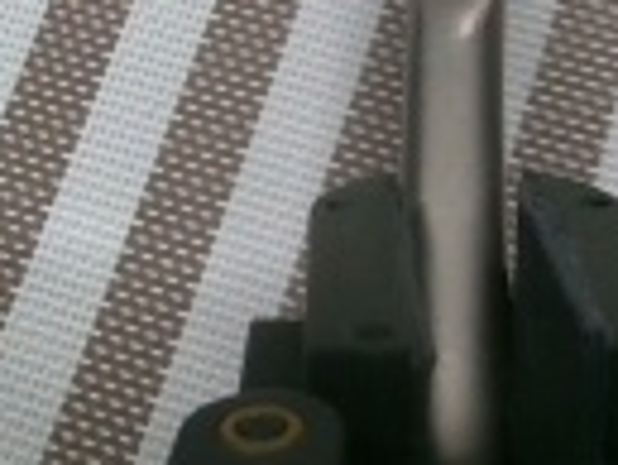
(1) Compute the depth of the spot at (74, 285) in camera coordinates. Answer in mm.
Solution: 139 mm, roughly.
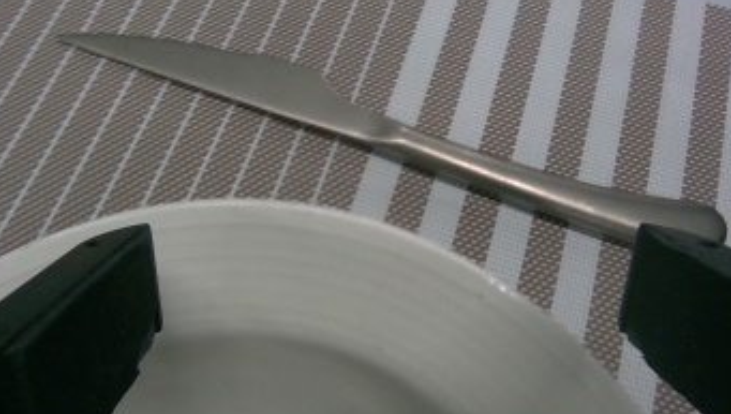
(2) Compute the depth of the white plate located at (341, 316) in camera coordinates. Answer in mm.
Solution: 109 mm, roughly.
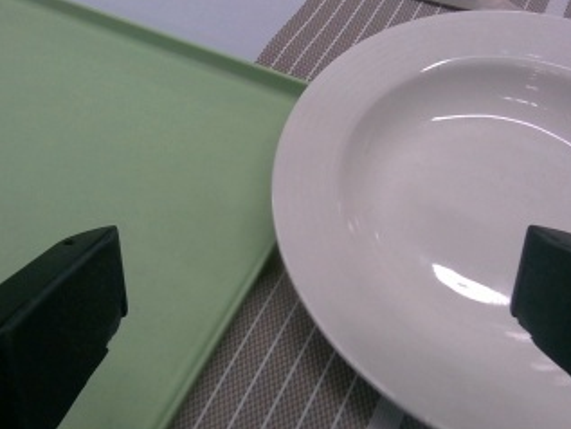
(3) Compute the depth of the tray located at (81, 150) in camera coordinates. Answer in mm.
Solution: 238 mm, roughly.
